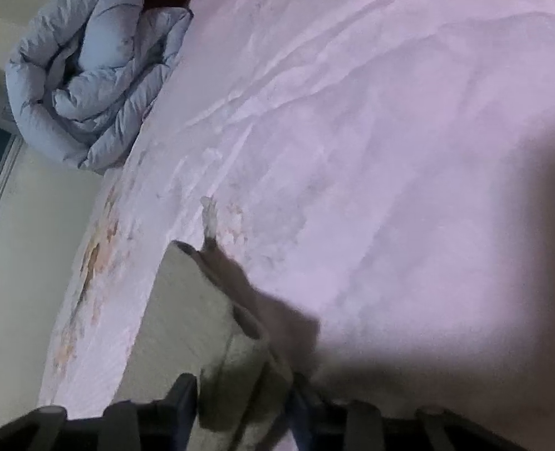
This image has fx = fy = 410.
Point (82, 213) sits 167.7 centimeters from the camera.
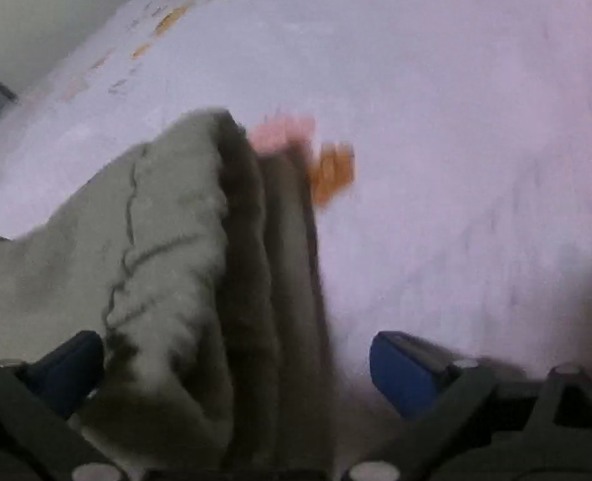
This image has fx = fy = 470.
Point (291, 180) sits 21.2 centimeters from the camera.
